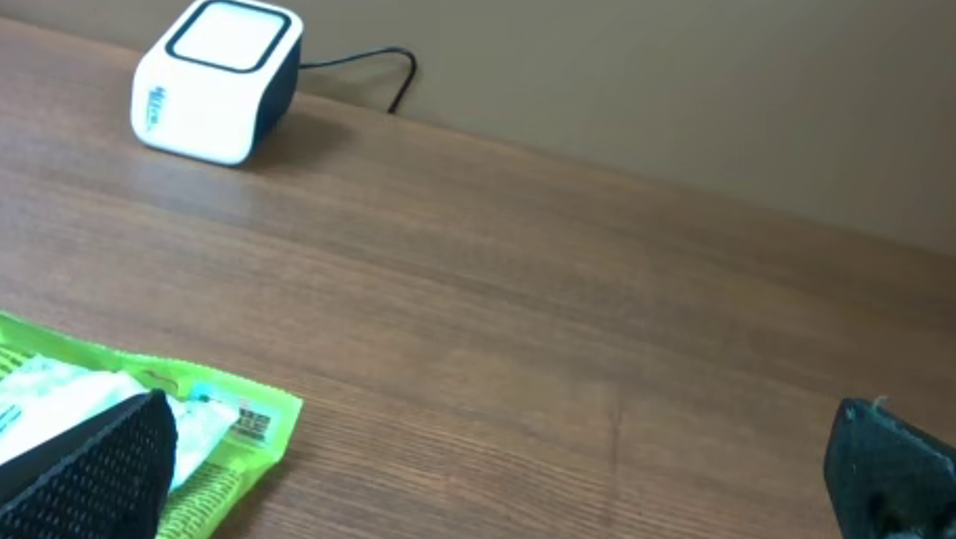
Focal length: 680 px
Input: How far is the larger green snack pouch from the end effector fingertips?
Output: 272 millimeters
